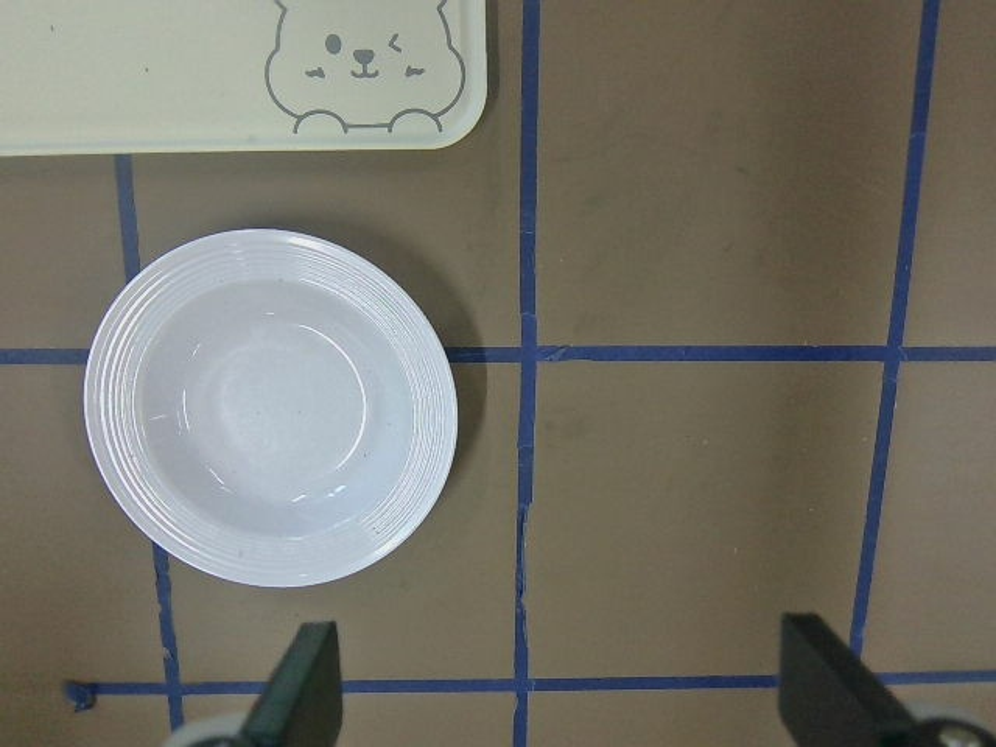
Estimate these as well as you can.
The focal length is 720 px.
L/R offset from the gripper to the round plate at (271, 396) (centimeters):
left 16
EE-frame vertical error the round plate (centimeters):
up 1
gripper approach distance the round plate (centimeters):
30
